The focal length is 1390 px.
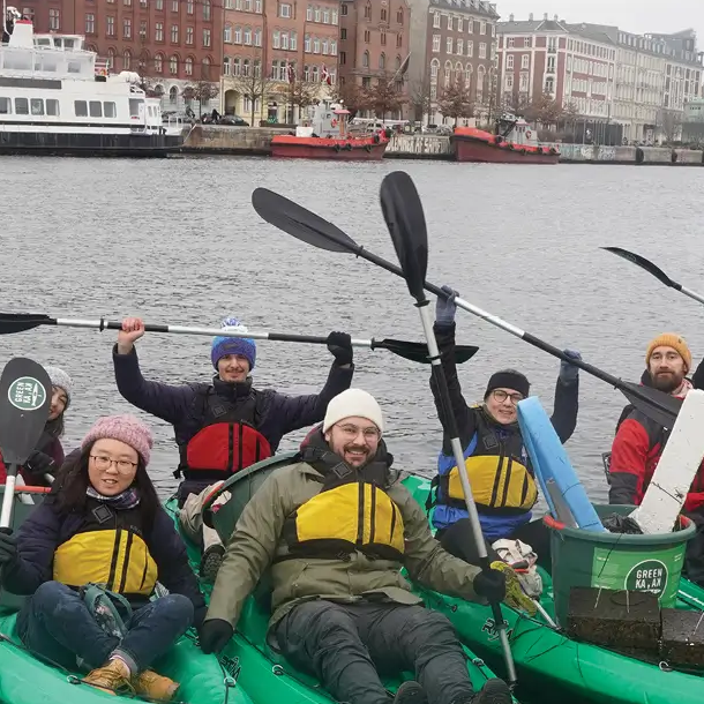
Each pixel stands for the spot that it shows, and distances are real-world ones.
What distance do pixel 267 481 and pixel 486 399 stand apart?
218cm

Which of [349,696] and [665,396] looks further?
[665,396]

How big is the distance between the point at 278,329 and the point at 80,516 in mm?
18759

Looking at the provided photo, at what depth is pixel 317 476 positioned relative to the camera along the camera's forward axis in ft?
25.3

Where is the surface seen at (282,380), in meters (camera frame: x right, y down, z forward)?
(-1.03, 0.42, 20.54)

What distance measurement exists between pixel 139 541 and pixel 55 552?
469 millimetres

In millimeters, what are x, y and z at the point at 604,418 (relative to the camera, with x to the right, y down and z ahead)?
(3366, 895, 18722)

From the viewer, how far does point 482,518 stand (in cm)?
929

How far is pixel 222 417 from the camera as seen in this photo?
993 cm

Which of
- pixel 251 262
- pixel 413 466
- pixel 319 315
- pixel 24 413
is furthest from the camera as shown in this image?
pixel 251 262

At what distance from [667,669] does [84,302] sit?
70.4 feet

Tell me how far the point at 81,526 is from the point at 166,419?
2493 millimetres

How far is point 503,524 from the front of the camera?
928cm

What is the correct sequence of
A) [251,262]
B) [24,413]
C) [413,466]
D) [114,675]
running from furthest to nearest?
[251,262], [413,466], [24,413], [114,675]

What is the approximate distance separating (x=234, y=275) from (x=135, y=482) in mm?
25645

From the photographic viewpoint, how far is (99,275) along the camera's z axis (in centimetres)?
3169

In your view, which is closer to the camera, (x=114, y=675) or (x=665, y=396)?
(x=114, y=675)

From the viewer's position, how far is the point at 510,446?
930 centimetres

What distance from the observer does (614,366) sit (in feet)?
78.0

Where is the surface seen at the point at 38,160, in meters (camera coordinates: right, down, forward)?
(-15.33, -9.29, 68.81)

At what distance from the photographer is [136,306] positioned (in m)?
27.9

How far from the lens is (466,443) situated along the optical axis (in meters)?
9.45
